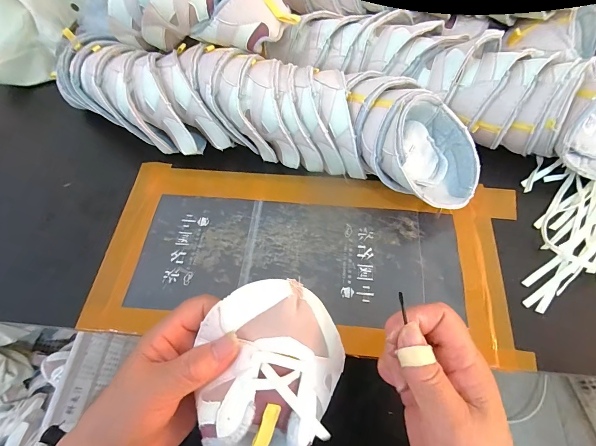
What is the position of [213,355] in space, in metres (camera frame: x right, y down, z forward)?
(-0.056, 0.088, 0.213)

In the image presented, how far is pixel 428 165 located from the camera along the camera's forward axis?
368 mm

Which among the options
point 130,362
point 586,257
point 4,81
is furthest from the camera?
point 4,81

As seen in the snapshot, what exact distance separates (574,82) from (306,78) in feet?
0.923

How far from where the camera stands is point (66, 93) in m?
0.445

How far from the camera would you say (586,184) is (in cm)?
38.0

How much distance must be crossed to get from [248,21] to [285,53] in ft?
0.227

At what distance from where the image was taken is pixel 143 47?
0.410 meters

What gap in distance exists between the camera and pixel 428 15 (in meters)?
0.435

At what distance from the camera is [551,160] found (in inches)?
15.48

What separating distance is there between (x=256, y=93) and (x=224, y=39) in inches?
3.02

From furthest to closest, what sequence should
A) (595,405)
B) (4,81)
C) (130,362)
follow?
1. (595,405)
2. (4,81)
3. (130,362)

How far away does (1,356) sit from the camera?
2.776 feet

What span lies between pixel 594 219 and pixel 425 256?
19.5 centimetres

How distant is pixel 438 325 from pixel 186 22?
0.389 meters

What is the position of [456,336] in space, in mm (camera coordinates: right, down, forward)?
(104, 75, 213)

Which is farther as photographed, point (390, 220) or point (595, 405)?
point (595, 405)

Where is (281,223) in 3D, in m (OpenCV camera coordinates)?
(-0.019, 0.000, 0.381)

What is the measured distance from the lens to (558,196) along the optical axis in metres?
0.376

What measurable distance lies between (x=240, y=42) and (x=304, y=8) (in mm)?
115

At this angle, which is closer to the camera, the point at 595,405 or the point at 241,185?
the point at 241,185

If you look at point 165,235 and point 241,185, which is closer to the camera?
point 165,235

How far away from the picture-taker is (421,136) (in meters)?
0.363
